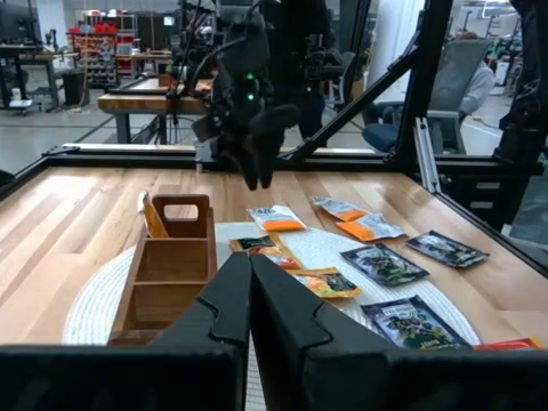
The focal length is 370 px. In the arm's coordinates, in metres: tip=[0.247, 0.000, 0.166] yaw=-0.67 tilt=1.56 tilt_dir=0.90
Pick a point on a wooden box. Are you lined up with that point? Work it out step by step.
Wooden box: pixel (174, 263)
Where the gripper would land if lowered vertically: below the image
Offset right in the image ≈ -0.059 m
Offset up in the image ≈ 0.240 m
Image right, in the arm's axes = (cos(yaw), sin(yaw)) = (cos(-0.67), sin(-0.67)) = (0.784, -0.621)
Image up, in the arm's axes = (-sin(yaw), cos(yaw)) = (0.621, 0.784)
Move = offset right × image right + offset up × image up = -0.059 × (0.784, -0.621) + 0.240 × (0.621, 0.784) = (0.103, 0.225) m
Target = tip + move = (0.247, 0.000) + (0.103, 0.225) = (0.350, 0.225) m
Length of the move = √(0.103² + 0.225²) = 0.247 m
Lined up (within 0.02 m)? 0.247 ≥ 0.02, so no
